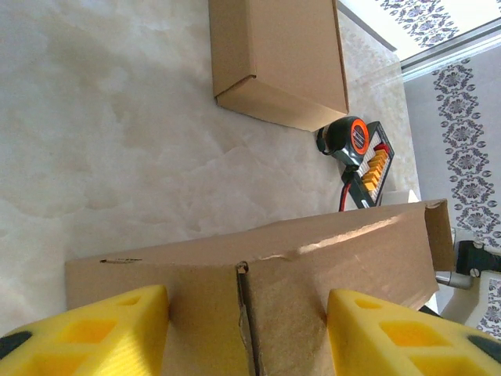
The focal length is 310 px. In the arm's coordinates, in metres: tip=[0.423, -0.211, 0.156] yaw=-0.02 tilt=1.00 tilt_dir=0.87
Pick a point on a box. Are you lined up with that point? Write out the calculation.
Box: pixel (279, 68)
Going straight down, the gripper lands at: (247, 303)
Error right in the picture ~ 0.112 m
Error up in the picture ~ 0.179 m
Picture right, in the arm's axes = (cos(yaw), sin(yaw)) = (cos(-0.02), sin(-0.02)) = (1.000, -0.020)
Picture up, in the arm's axes = (-sin(yaw), cos(yaw)) = (0.020, 1.000)
Move = error right * picture right + error up * picture up = 0.112 * (1.000, -0.020) + 0.179 * (0.020, 1.000) = (0.116, 0.177) m
Goal = tip + move = (0.423, -0.211) + (0.116, 0.177) = (0.539, -0.034) m
Distance to move = sqrt(0.116**2 + 0.177**2) = 0.212 m
Lined up (within 0.02 m)? 0.212 >= 0.02, so no
